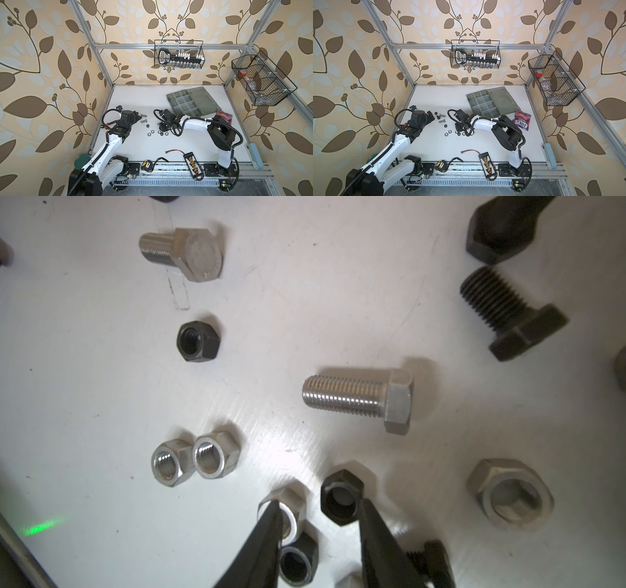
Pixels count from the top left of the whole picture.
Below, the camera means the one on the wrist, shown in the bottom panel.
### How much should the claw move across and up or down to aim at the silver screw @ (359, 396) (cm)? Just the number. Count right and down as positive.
(1.8, -4.1)

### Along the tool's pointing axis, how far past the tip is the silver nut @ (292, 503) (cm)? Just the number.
1.7

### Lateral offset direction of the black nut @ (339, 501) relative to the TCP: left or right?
right

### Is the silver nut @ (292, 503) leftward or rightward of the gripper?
left

